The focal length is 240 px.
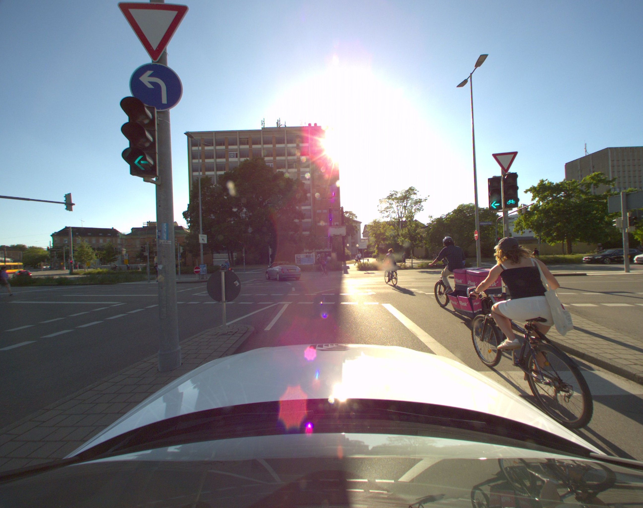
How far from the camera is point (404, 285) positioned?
1098 cm

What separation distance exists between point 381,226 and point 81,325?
220 ft

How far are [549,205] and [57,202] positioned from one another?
53.9 m

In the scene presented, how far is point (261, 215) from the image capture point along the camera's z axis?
39269mm

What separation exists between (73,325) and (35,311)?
448 cm

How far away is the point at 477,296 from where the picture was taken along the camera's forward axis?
305cm

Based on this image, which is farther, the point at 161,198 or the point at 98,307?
the point at 98,307

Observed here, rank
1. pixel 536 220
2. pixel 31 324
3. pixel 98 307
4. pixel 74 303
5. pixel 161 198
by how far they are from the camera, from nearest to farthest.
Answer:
pixel 161 198 → pixel 31 324 → pixel 98 307 → pixel 74 303 → pixel 536 220

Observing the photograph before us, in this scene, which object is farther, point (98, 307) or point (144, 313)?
point (98, 307)

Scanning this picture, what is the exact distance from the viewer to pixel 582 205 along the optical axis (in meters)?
31.7

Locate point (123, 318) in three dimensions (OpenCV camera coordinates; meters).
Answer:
(-5.51, 1.77, 6.54)

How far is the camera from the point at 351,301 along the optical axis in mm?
7581

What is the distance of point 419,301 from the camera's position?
23.3 ft

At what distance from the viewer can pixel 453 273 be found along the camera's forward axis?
5697 millimetres

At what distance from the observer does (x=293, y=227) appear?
49.8 m

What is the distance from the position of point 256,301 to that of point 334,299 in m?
2.68

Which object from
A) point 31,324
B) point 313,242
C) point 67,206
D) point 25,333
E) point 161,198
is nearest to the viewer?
point 161,198

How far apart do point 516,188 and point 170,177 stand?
691 centimetres

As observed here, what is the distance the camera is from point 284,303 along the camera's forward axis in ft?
25.2

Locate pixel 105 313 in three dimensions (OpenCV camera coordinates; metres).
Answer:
(-6.73, 1.83, 7.33)

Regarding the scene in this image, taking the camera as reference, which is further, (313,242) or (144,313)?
(313,242)

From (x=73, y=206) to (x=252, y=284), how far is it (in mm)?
13319

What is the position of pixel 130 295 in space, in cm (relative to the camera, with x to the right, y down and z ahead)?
(-947, 206, 1167)
